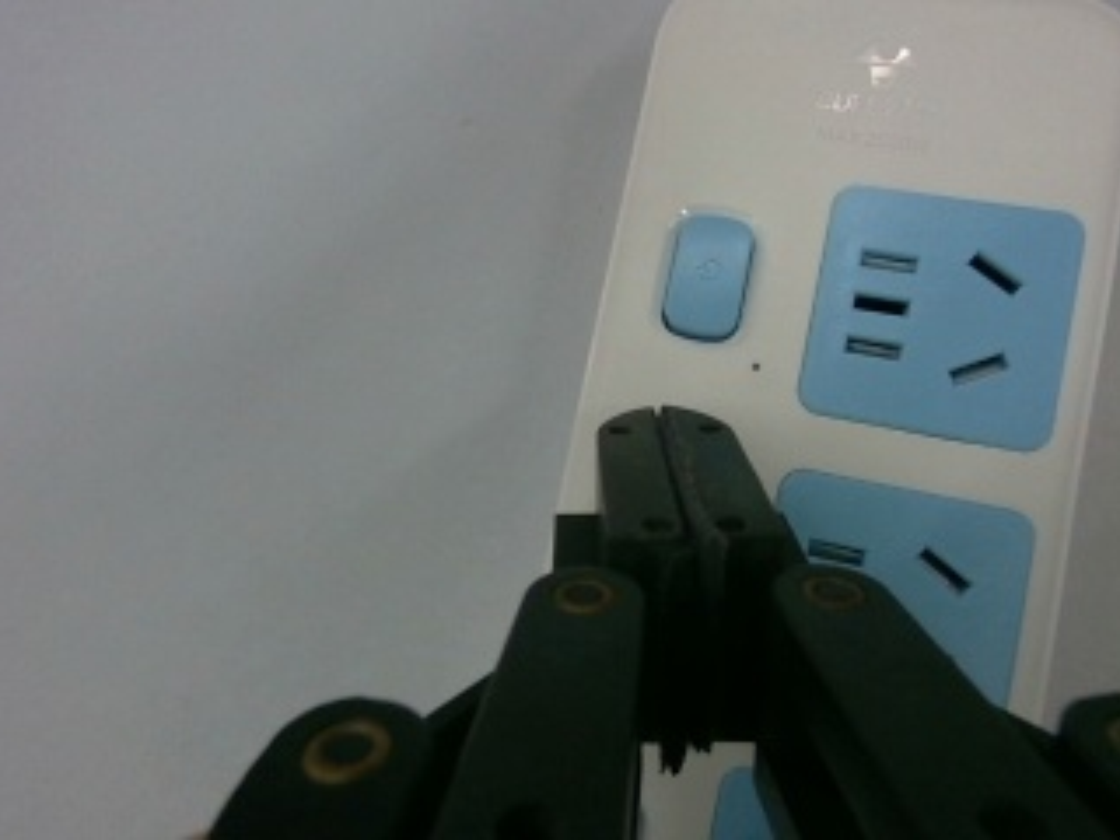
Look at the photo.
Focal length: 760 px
Quick question, how long is the blue button seen at (708, 257)?
Approximately 1.8 cm.
The blue button seen at (708, 257) width?
Approximately 1.2 cm.
distance camera the blue button seen at (708, 257)
Approximately 11.7 cm.
Work out how far the power strip is from the camera's viewpoint.
Approximately 11.3 cm.
